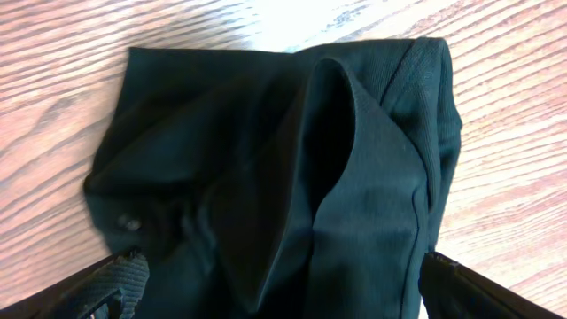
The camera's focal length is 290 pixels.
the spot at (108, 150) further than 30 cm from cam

no

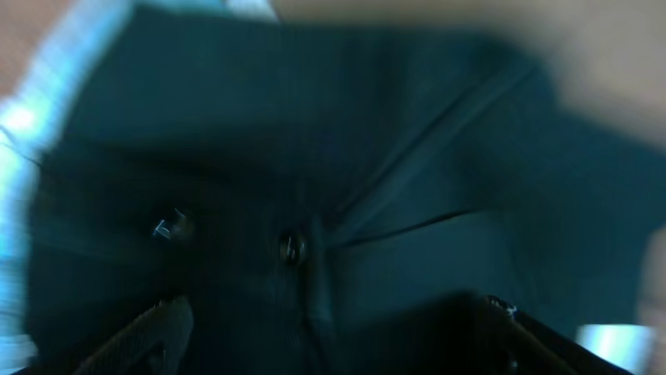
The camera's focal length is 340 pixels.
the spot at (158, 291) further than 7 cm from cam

yes

